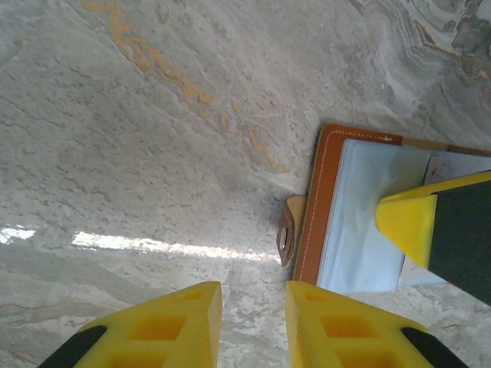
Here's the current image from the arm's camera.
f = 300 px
The left-right offset of the card holder at (322, 199) with respect to the end effector is 39 millimeters right.
